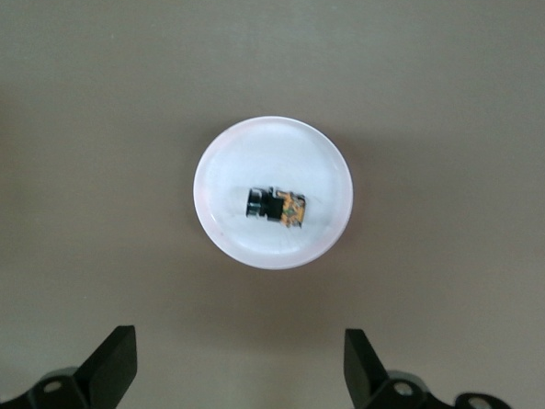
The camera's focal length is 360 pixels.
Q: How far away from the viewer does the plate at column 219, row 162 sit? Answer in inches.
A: About 16.4in.
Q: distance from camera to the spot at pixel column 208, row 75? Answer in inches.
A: About 15.6in.
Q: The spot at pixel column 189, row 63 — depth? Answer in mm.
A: About 393mm.
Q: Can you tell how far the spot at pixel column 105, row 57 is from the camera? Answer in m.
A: About 0.396m.
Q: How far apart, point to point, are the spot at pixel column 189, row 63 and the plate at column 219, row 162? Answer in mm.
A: About 113mm.
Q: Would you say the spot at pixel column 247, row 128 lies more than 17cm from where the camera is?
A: Yes.
